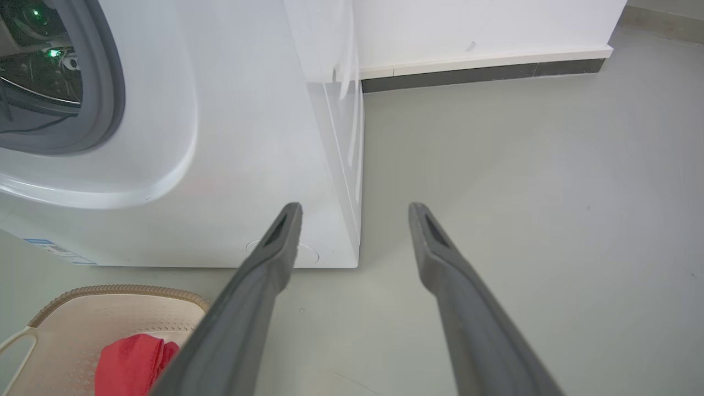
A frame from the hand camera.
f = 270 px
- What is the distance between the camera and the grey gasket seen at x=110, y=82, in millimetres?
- 220 mm
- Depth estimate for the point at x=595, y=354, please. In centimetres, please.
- 35.8 cm
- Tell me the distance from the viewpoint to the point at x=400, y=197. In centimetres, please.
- 57.7 cm
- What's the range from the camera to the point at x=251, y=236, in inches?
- 15.1 in
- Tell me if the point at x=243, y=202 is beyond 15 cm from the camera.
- yes
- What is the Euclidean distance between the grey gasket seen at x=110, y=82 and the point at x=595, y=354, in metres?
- 0.645 m
